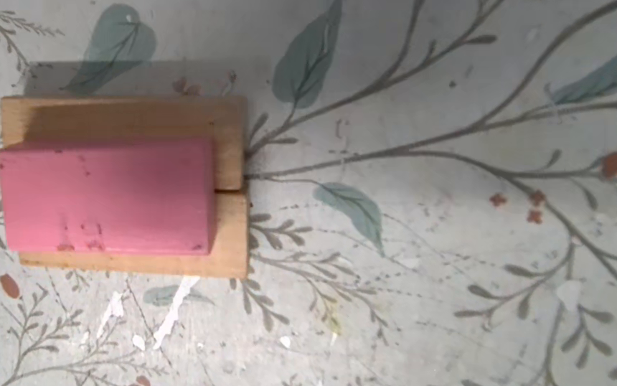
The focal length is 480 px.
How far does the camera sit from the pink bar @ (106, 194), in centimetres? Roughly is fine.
Looks like 12 cm.
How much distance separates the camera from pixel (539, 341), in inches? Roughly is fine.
That's 7 in.
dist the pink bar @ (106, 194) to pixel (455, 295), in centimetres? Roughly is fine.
Roughly 11 cm.
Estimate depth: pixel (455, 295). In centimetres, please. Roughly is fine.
Pixel (455, 295) sits about 16 cm away.
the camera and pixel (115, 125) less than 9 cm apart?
No.
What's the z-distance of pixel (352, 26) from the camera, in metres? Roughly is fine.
Roughly 0.14 m from the viewpoint.
